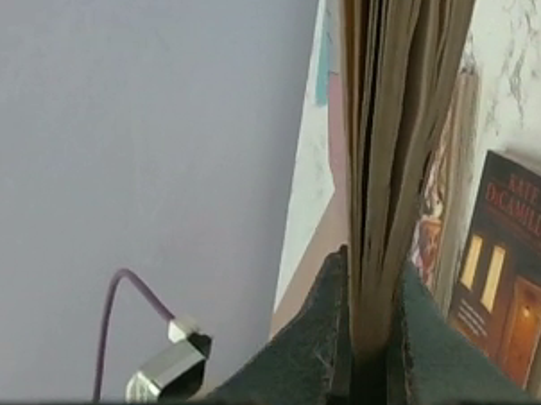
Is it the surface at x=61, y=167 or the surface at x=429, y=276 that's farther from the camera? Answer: surface at x=61, y=167
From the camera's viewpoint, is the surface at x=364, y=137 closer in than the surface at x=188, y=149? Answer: Yep
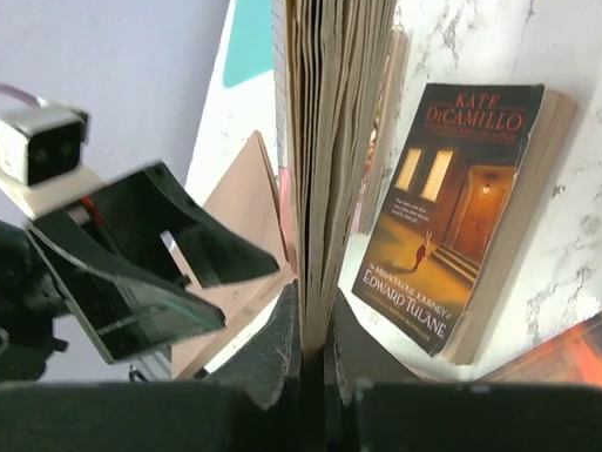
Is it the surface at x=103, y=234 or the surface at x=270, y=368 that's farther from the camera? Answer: surface at x=103, y=234
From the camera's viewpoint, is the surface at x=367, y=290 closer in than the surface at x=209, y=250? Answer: Nope
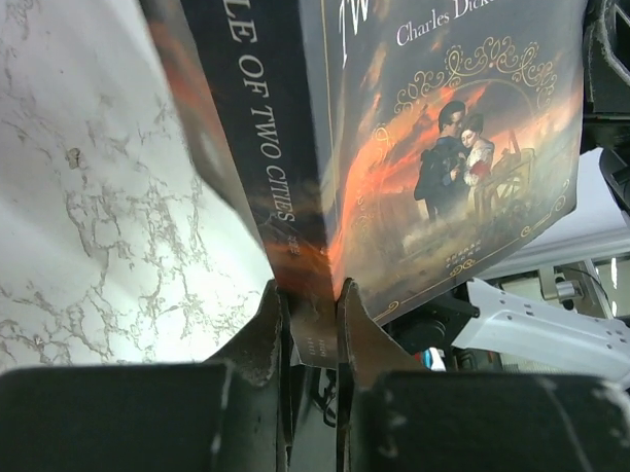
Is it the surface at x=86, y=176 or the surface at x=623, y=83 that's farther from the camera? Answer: surface at x=86, y=176
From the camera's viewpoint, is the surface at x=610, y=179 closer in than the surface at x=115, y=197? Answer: Nope
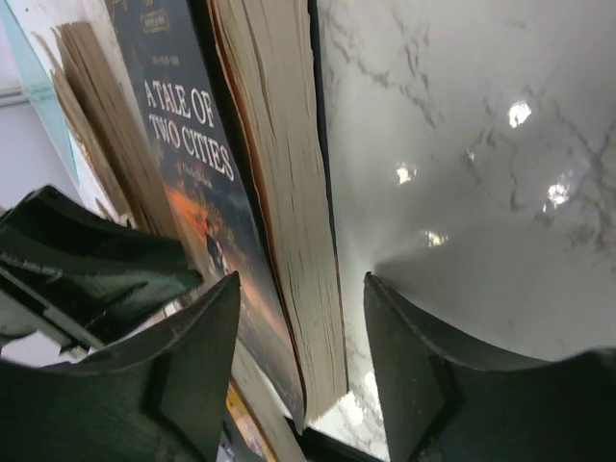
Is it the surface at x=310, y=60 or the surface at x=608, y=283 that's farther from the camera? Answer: surface at x=310, y=60
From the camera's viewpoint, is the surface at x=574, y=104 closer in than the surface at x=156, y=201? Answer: Yep
